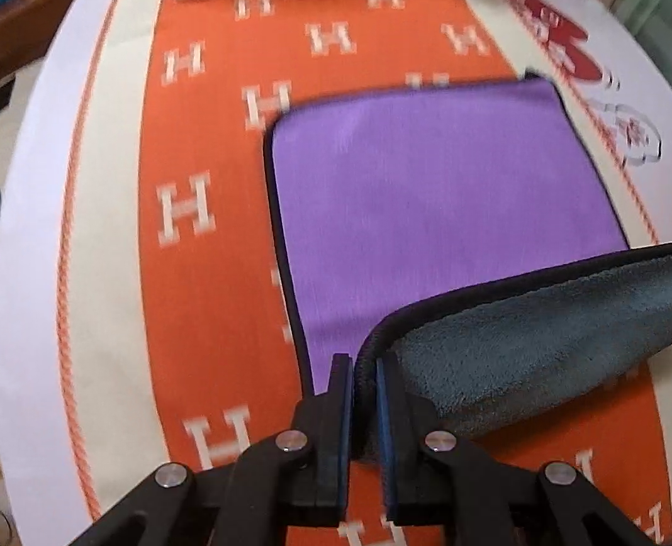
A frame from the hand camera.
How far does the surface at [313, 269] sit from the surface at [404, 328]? Roughly 5.7 inches.
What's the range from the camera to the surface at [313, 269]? I'd estimate 10.3 inches.
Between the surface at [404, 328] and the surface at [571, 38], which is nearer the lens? the surface at [404, 328]
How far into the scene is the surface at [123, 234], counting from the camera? Somewhere near 10.7 inches.
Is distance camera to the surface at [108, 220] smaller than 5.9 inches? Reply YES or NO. NO
